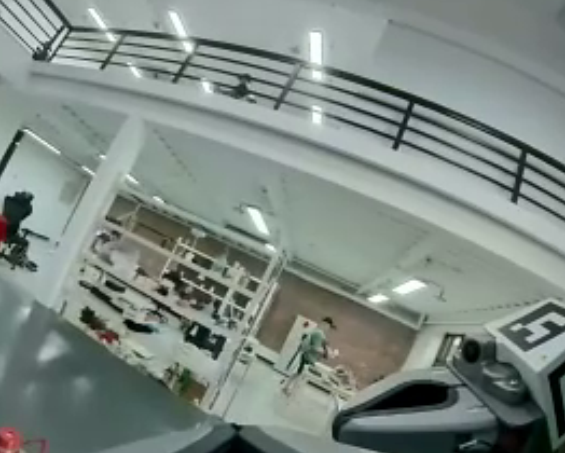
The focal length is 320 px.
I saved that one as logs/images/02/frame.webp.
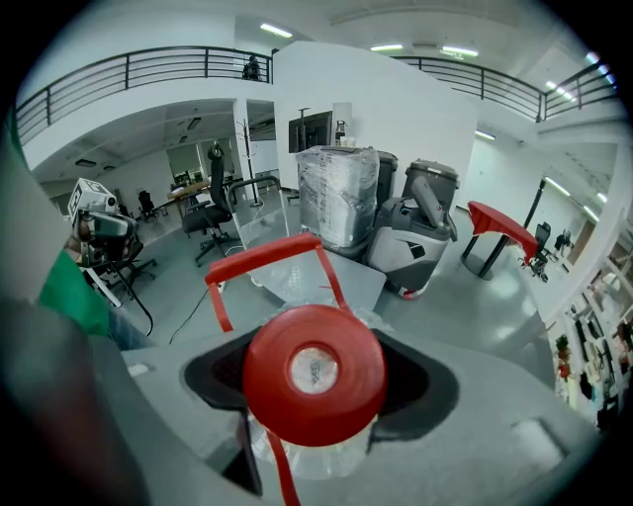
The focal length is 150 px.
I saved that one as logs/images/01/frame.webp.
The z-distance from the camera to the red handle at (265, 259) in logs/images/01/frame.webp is 13 cm.
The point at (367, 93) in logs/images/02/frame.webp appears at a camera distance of 347 cm.
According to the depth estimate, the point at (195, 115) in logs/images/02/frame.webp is 327 cm from the camera.
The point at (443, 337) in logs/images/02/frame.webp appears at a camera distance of 655 cm.
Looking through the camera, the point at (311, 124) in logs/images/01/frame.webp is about 205 cm away.
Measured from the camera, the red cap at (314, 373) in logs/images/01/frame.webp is 8 cm away.
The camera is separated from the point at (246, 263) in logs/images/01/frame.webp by 12 cm.
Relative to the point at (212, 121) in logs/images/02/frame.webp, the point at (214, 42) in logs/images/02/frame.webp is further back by 57 cm.
